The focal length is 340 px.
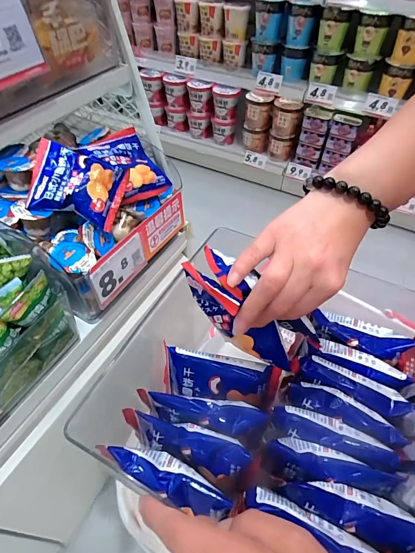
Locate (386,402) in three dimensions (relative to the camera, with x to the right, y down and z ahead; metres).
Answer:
(0.156, 0.110, 0.293)

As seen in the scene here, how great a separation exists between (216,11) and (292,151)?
54.3 centimetres

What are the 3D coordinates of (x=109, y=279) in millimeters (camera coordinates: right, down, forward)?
(-124, 4, 424)

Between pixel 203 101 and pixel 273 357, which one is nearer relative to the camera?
pixel 273 357

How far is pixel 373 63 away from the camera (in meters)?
1.030

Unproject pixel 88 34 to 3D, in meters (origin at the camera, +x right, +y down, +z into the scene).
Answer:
(-0.129, -0.264, 0.367)

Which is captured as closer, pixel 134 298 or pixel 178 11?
pixel 134 298

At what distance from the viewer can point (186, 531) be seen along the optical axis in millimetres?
177

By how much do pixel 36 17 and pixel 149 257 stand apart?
0.939ft

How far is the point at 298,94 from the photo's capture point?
119.3cm

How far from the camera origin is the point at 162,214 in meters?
0.475

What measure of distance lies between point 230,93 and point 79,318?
3.677ft

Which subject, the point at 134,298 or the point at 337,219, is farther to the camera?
the point at 134,298

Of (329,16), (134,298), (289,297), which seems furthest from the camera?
(329,16)

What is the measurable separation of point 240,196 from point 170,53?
1.972ft

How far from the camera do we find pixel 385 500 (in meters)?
0.251

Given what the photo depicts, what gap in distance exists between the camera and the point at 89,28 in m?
0.372

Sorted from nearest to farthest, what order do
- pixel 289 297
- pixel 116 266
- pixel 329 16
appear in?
pixel 289 297 → pixel 116 266 → pixel 329 16

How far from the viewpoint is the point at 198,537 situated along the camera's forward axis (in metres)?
0.173

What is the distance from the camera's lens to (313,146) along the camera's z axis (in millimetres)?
1231

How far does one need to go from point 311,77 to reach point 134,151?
0.927m

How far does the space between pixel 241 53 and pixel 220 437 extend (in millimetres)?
1316

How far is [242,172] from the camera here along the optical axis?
138.9 cm
